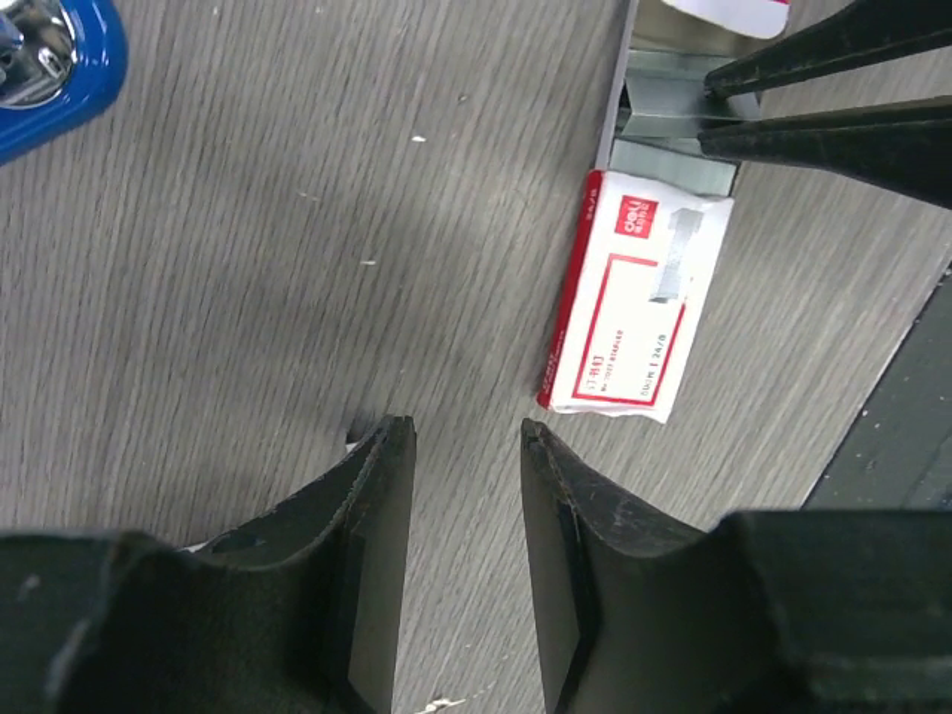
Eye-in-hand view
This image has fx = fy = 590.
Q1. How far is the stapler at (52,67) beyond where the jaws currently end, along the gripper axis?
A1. 1.9 inches

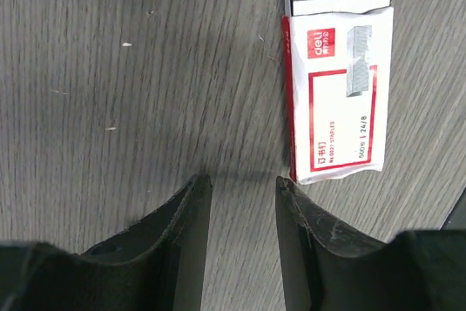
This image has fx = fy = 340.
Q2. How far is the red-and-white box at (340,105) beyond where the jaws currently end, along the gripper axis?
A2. 0.5 inches

